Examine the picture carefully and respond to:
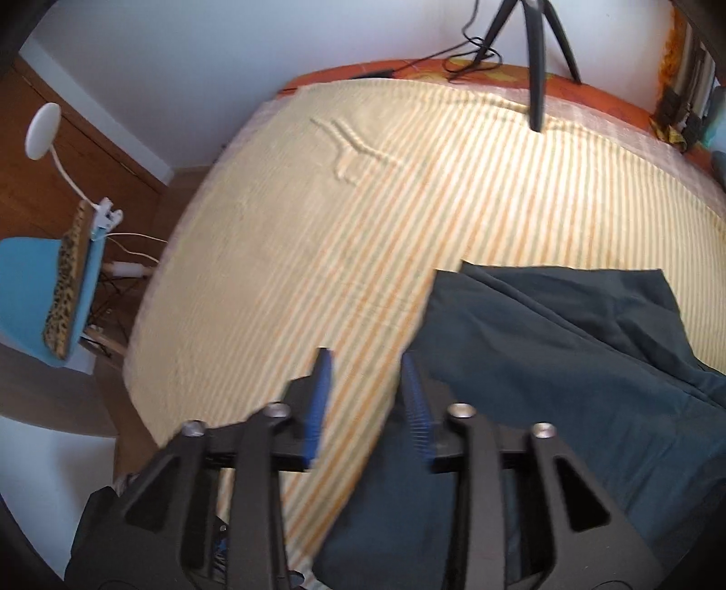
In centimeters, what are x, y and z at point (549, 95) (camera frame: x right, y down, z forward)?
(23.3, -24.2, 22.2)

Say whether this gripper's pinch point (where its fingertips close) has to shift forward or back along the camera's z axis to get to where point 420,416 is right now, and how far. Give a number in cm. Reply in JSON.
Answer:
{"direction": "back", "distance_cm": 4.9}

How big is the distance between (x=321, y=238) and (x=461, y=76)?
0.978 feet

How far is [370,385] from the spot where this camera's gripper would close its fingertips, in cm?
8.0

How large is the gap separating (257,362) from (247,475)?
0.191 metres

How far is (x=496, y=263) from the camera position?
0.214m

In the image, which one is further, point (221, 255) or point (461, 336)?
point (221, 255)

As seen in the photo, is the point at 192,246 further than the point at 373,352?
Yes

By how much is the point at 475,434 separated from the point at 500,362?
0.122 metres

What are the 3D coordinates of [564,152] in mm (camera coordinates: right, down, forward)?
(204, -139, 201)

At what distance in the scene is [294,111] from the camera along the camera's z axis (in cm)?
36.0

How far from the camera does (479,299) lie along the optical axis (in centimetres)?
19.6

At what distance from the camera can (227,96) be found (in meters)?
0.483

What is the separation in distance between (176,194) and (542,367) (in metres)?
1.478

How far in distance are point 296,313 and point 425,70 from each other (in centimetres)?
37.5

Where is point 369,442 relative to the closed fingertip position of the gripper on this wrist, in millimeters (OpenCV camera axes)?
(4, 74, 53)

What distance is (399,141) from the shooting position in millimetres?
274

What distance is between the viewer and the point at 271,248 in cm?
28.4

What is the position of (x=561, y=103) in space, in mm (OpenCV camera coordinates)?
(238, -223, 211)

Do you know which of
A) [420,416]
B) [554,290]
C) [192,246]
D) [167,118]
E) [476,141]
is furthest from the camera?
[167,118]

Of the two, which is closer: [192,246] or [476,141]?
[476,141]

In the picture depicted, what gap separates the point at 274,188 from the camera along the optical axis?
334 millimetres

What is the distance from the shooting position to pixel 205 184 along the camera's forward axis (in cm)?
38.6

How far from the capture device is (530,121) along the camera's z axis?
21.2 centimetres

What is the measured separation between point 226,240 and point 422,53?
379 millimetres

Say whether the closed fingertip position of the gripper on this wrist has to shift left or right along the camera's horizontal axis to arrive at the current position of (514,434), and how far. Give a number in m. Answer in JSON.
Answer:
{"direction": "right", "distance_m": 0.047}

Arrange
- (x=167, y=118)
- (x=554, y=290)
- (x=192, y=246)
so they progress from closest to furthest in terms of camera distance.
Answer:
1. (x=554, y=290)
2. (x=192, y=246)
3. (x=167, y=118)
